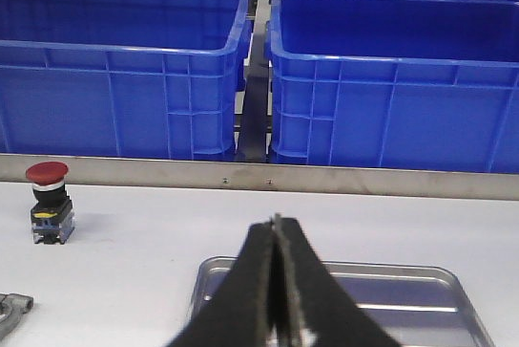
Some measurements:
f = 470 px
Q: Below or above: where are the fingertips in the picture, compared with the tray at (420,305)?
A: Above.
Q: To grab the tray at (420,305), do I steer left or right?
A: Right.
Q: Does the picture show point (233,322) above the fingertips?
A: No.
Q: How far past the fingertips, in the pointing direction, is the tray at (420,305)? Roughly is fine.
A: Around 23 cm.
